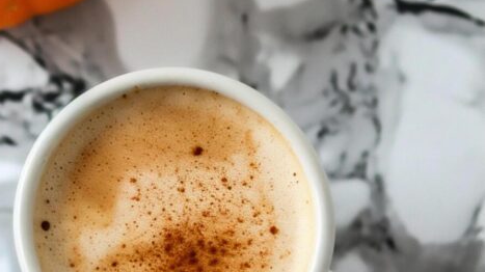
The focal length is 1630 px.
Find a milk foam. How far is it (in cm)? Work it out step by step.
Location: (174, 224)
Opposite edges: (38, 192), (311, 254)
Apparent size = sqrt((311 - 38)^2 + (254 - 192)^2) = 280 px
Actual size: about 7.3 cm
Depth = focal length * actual size / apparent size = 1630 * 7.3 / 280 = 42.5 cm
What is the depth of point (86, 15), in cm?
49.4
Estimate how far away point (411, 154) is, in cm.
48.1
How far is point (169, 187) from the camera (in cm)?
42.6
